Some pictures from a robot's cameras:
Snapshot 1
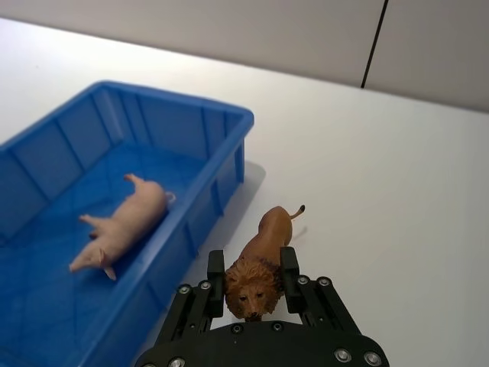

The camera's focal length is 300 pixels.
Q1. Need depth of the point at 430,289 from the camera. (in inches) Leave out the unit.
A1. 8.9

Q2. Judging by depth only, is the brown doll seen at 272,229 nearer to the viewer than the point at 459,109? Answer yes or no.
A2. yes

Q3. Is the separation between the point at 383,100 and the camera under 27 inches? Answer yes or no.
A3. yes

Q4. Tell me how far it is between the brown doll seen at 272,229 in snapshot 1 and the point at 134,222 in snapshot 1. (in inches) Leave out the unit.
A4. 4.6

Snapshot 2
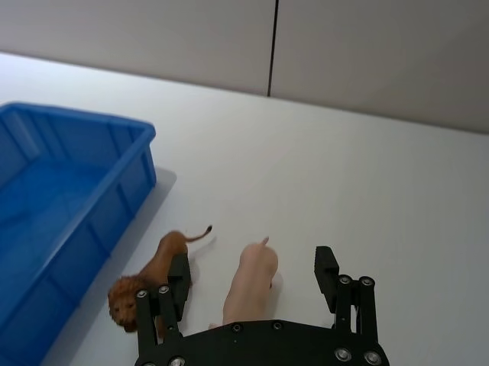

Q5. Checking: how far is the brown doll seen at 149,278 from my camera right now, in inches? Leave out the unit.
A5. 7.9

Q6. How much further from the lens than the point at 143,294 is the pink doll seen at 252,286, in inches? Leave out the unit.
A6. 2.5

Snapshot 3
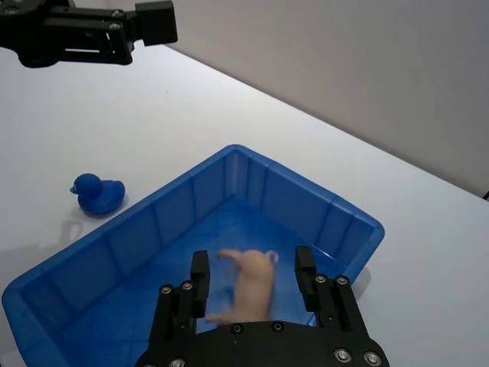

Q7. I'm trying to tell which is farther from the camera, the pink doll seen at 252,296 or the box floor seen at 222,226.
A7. box floor

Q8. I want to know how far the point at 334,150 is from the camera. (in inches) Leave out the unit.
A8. 18.1

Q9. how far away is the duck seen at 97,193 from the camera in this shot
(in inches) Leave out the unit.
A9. 13.0

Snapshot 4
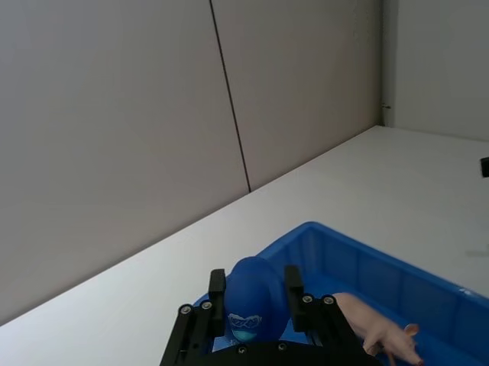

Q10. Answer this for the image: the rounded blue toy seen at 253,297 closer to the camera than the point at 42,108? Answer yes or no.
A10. yes

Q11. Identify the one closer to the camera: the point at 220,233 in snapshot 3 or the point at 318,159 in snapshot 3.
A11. point at 220,233 in snapshot 3

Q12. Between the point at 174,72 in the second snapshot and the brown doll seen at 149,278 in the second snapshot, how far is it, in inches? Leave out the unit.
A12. 16.5

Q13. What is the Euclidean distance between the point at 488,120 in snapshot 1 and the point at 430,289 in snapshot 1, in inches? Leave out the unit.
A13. 10.8

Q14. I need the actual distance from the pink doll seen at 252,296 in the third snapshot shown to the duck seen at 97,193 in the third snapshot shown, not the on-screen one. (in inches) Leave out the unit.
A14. 8.0

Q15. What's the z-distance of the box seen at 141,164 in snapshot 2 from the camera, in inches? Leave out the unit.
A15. 12.0

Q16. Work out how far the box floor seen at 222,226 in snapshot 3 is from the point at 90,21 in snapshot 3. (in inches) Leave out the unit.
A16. 9.3

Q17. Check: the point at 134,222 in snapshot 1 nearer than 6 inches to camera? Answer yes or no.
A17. no

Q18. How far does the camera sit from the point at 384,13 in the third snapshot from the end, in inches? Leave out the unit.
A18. 14.8

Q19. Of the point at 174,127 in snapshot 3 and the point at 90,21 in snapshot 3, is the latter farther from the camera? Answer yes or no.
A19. no

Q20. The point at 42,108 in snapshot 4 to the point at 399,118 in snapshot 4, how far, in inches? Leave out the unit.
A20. 28.7

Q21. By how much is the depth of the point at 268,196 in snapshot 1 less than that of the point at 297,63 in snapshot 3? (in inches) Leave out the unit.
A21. 8.5

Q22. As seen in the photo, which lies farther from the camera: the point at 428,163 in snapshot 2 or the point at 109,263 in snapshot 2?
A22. point at 428,163 in snapshot 2

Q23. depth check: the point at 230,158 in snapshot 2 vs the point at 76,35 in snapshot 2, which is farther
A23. point at 76,35 in snapshot 2

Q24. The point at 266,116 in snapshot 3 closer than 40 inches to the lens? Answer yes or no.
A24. yes

